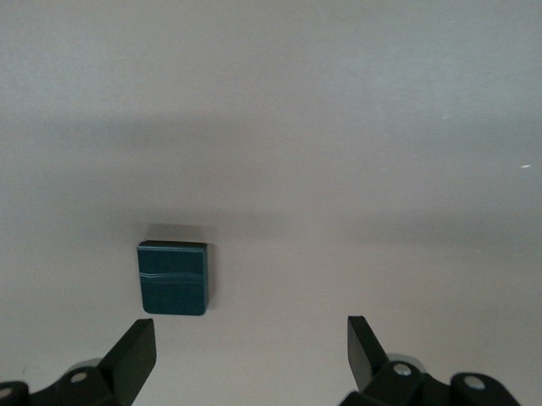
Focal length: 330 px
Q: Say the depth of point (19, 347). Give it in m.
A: 0.396 metres.
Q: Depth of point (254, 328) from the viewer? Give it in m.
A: 0.384 metres.
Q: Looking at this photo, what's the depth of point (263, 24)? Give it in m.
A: 0.291 metres.
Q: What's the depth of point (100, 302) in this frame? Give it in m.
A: 0.376 metres.
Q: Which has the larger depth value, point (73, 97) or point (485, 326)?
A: Point (485, 326).
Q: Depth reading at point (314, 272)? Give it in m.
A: 0.362 metres.
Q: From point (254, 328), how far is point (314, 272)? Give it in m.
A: 0.100 metres.
